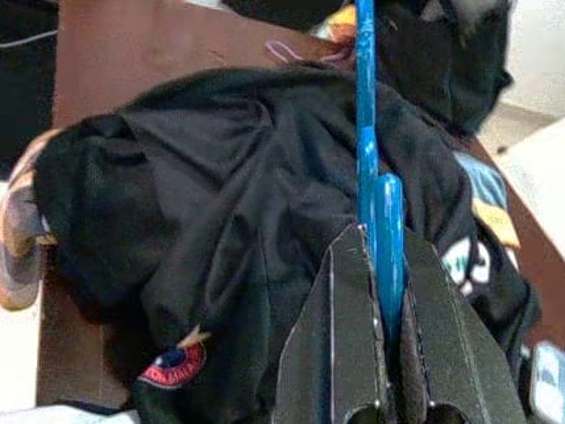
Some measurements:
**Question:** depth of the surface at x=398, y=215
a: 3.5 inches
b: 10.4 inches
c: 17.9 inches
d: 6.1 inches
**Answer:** a

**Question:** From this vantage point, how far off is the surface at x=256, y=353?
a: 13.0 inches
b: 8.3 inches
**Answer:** a

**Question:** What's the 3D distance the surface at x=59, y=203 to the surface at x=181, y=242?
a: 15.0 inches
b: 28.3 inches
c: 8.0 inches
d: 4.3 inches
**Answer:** d

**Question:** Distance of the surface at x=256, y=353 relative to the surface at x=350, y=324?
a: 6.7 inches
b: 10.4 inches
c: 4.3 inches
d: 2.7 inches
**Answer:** b

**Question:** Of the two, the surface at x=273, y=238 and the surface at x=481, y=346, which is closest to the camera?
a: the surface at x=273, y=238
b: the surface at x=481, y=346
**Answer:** b

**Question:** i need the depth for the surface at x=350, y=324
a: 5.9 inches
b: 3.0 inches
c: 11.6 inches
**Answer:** b

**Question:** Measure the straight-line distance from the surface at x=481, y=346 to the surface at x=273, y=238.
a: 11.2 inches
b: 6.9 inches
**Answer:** a

